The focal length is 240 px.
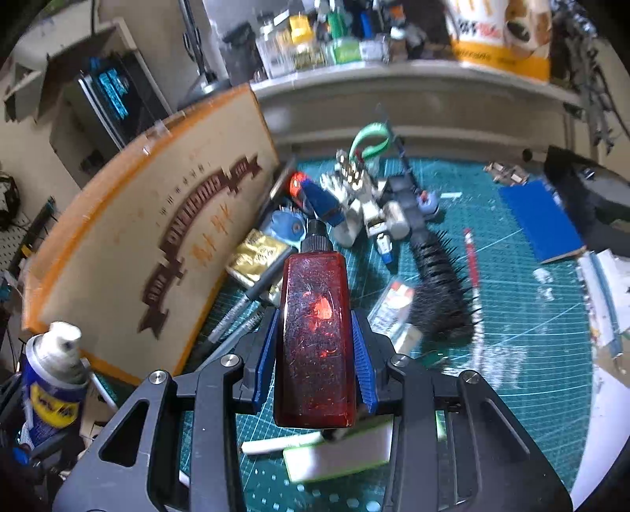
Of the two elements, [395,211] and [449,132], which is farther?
[449,132]

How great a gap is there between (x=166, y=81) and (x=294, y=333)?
70.7cm

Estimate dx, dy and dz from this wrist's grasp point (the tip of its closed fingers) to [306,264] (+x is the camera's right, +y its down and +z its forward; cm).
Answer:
(-0.4, -3.1, 0.0)

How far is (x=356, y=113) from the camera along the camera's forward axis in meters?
0.361

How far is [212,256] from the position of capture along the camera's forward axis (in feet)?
0.767

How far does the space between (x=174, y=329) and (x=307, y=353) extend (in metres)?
0.154

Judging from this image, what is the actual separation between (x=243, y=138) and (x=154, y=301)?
20.9 cm

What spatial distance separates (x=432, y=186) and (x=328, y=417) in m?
0.274

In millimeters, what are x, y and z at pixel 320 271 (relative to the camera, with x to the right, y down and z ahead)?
(4, 9, 126)

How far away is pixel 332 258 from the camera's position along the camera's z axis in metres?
0.131

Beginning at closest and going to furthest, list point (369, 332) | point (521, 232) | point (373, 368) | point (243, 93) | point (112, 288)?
point (373, 368) < point (369, 332) < point (112, 288) < point (521, 232) < point (243, 93)

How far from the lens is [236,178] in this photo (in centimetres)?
26.1

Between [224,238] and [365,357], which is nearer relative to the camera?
[365,357]

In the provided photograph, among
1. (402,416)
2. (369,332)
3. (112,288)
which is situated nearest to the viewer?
(402,416)

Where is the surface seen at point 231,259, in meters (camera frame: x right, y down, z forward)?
(-0.084, 0.006, 0.242)

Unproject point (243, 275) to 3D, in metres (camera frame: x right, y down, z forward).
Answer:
(-0.066, 0.021, 0.225)

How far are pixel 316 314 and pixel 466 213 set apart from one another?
0.212m

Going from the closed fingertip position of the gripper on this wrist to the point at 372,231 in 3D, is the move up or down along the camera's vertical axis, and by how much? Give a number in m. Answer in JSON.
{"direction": "up", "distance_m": 0.056}

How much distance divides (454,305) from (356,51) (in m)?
0.299

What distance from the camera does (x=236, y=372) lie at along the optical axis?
0.238 feet

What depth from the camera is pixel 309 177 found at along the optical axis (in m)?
0.338

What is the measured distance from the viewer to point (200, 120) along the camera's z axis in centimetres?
19.5

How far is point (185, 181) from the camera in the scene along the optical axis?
0.193m

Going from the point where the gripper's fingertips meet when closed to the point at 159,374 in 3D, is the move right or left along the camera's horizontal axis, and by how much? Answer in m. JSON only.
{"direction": "left", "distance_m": 0.054}

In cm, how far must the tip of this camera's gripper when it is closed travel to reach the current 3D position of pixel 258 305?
10.5

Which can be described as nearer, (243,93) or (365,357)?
(365,357)

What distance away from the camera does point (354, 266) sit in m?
0.222
